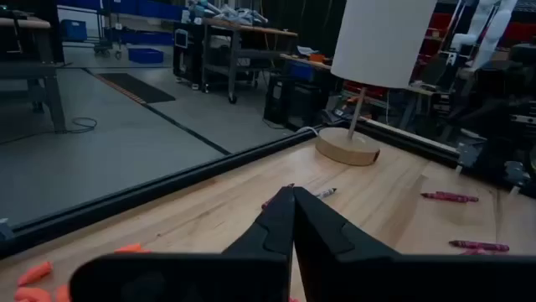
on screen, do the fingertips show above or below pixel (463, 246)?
Above
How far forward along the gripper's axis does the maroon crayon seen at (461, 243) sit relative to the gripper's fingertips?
Around 22.1 cm
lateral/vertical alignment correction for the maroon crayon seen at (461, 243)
Right: 26.2 cm and down: 19.7 cm
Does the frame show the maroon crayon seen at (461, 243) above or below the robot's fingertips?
Below
